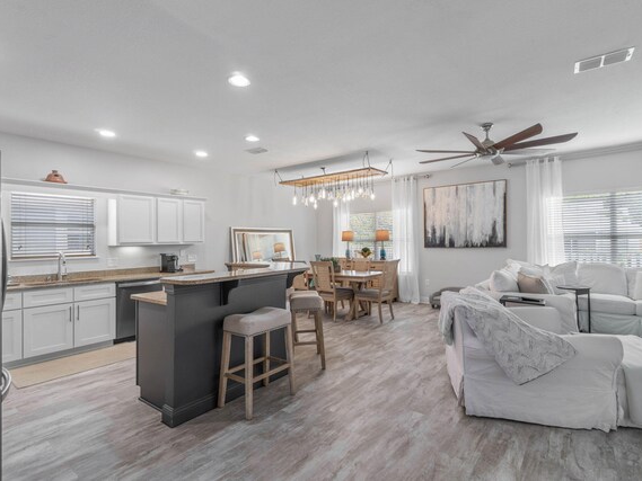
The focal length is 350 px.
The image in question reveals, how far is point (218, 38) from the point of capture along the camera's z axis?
2.32m

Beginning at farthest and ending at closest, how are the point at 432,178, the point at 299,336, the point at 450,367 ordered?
the point at 432,178 → the point at 299,336 → the point at 450,367

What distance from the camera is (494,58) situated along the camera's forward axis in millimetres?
2536

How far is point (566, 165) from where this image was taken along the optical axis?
18.1ft

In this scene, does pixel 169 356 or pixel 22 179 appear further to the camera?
pixel 22 179

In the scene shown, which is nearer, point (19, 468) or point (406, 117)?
point (19, 468)

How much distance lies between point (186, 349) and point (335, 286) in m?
3.45

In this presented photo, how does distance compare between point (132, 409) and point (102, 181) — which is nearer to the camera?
point (132, 409)

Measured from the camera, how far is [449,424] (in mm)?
2465

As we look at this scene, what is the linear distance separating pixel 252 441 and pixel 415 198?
19.0 ft

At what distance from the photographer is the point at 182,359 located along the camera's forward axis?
265cm

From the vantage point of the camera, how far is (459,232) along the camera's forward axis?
259 inches

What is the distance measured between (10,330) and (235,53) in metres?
3.72

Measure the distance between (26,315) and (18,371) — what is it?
57cm

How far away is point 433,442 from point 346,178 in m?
4.21

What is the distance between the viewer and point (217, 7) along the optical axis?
2.02m

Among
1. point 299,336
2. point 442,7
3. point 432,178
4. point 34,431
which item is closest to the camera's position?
point 442,7

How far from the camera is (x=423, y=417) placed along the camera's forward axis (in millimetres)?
2573

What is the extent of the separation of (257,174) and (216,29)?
15.3 feet

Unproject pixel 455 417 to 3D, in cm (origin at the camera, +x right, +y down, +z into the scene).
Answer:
(99, 130, 255)

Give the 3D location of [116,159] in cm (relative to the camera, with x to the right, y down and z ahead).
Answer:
(-294, -117, 518)

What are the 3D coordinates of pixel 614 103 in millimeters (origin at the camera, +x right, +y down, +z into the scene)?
(2919, -1368, 3414)

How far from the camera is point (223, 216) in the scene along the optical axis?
6.59 m
